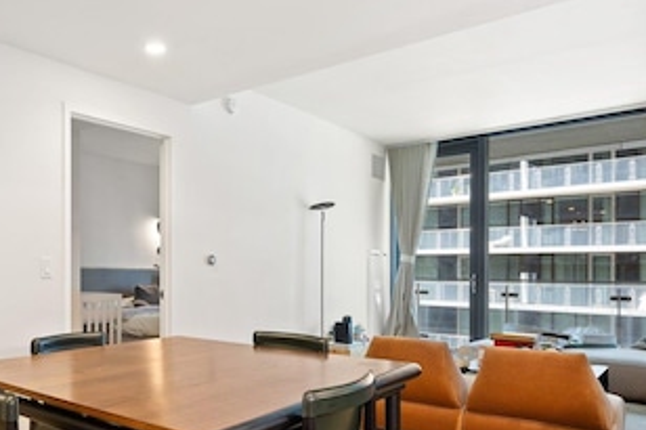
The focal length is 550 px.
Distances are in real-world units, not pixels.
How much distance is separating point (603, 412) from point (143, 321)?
137 inches

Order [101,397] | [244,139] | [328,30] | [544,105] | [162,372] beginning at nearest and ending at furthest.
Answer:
[101,397] < [162,372] < [328,30] < [244,139] < [544,105]

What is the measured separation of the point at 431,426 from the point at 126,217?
4.34 meters

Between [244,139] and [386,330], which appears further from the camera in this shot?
[386,330]

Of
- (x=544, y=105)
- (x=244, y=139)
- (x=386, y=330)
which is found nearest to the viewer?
(x=244, y=139)

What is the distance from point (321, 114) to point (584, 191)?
2.95 metres

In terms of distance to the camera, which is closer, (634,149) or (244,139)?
(244,139)

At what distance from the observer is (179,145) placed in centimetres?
420

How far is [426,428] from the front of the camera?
365 centimetres

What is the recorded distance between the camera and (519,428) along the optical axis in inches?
135

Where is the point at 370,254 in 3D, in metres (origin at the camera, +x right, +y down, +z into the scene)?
(0.49, 0.52, 7.23)

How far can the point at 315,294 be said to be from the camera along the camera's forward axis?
595 centimetres

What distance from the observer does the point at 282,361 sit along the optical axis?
2.23m

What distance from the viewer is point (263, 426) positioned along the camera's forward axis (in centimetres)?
139

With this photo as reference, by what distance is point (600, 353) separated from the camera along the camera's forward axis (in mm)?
5662

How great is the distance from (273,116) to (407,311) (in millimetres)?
3274

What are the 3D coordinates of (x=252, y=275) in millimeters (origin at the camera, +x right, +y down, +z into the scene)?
(-667, 558, 4956)

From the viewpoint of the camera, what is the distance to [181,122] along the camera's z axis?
4.23 meters

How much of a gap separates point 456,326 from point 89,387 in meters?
6.25

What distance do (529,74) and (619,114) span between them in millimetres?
2078

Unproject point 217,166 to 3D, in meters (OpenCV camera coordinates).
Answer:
(-0.92, -0.40, 4.59)

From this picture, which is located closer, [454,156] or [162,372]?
[162,372]

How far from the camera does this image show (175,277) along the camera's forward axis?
402 centimetres
